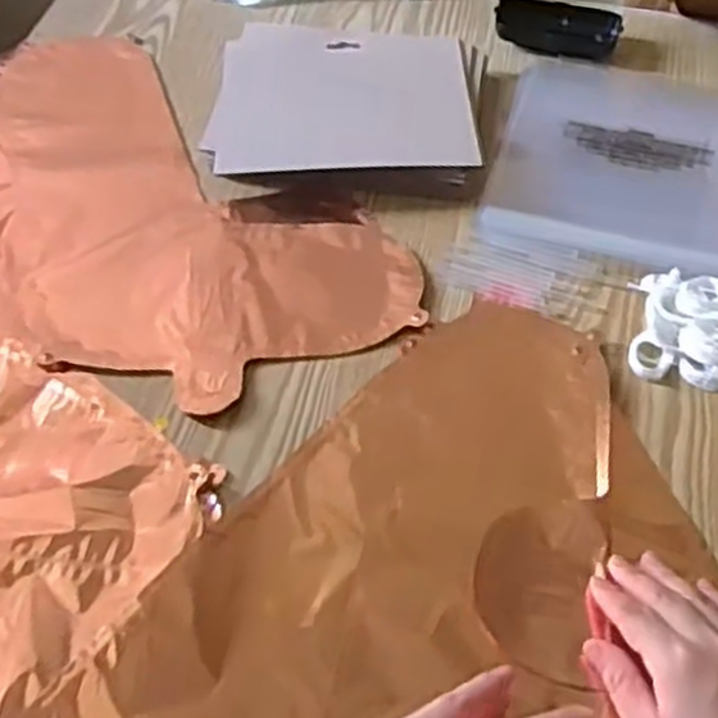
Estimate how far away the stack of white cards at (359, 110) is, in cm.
72.3
